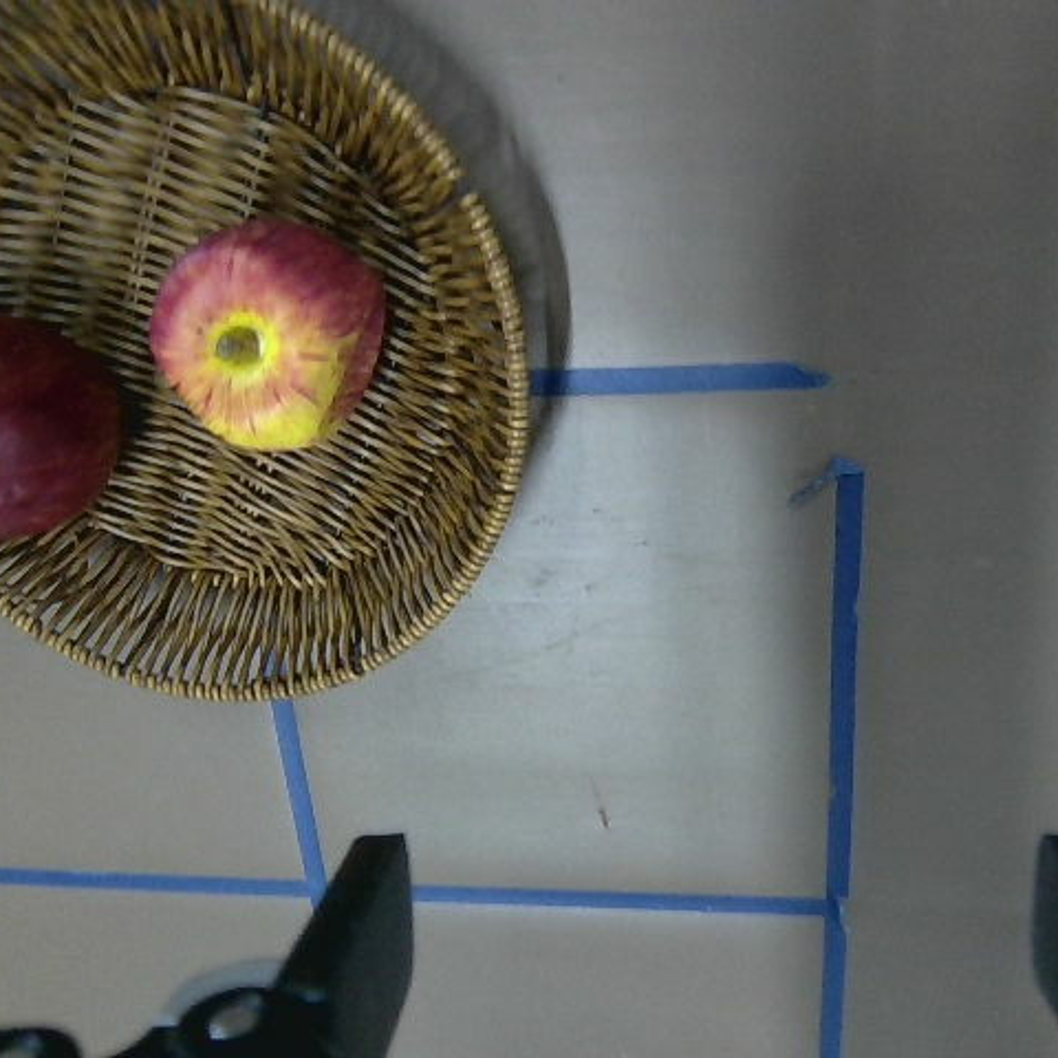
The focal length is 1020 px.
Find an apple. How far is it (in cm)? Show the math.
Position in the image: (270, 314)
Opposite edges: (215, 432), (316, 231)
Size in the image = √((316 − 215)² + (432 − 231)²) = 225 px
True size ≈ 7.0 cm
Distance = focal length × true size ÷ size in the image = 1020 × 7.0 ÷ 225 = 31.7 cm
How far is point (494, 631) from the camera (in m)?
0.416
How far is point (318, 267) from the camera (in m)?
0.310
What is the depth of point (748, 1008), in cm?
47.6
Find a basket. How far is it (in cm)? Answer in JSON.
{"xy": [84, 133], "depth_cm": 35.2}
